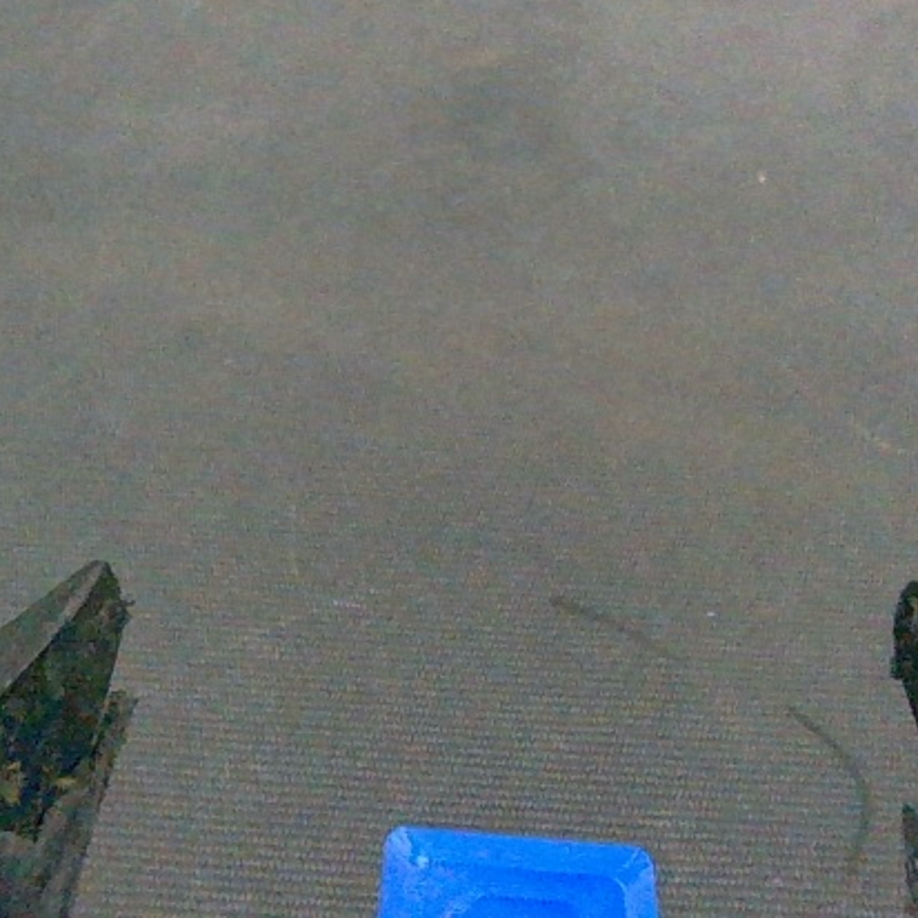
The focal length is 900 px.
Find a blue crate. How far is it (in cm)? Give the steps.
Pixel: (441, 872)
Edge pixels: (383, 872), (654, 872)
Apparent span = 654 - 383 = 271 px
Physical span ~ 4.6 cm
Distance from the camera = focal length * physical span / apparent span = 900 * 4.6 / 271 = 15.3 cm
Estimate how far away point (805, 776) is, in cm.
23.1
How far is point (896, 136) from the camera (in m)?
0.461
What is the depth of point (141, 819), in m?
0.222
